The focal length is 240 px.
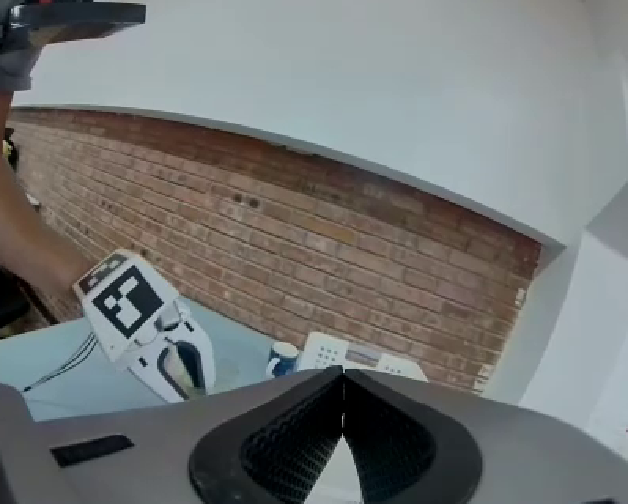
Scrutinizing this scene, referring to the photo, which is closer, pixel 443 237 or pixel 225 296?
pixel 443 237

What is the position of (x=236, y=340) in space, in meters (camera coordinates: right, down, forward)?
(-0.255, 0.288, 0.746)

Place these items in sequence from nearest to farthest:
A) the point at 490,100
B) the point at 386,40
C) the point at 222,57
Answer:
1. the point at 490,100
2. the point at 386,40
3. the point at 222,57

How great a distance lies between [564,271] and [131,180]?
1.755m

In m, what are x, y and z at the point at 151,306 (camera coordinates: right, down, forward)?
(-0.159, 0.052, 0.211)

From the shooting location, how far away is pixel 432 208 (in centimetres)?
73.4

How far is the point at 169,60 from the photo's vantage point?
0.794m

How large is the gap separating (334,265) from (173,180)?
2.478 feet

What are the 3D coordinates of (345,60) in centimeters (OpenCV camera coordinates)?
(8.6, -61.6, 64.1)

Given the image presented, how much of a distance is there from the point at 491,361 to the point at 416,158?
2.559 ft

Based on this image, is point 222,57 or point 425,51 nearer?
point 425,51

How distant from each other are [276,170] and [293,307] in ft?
1.618

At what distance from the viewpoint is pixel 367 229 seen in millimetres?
781

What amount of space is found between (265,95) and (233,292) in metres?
0.693

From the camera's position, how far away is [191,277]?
0.910 meters

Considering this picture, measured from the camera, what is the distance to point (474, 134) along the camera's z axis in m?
0.567

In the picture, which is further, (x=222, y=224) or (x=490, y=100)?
(x=222, y=224)

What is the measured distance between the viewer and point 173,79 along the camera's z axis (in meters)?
0.782

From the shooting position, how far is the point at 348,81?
0.640 meters

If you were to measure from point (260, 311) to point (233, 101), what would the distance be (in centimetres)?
73.7

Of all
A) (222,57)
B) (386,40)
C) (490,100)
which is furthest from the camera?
(222,57)

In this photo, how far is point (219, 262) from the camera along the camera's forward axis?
34.86 inches

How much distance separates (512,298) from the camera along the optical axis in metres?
0.678
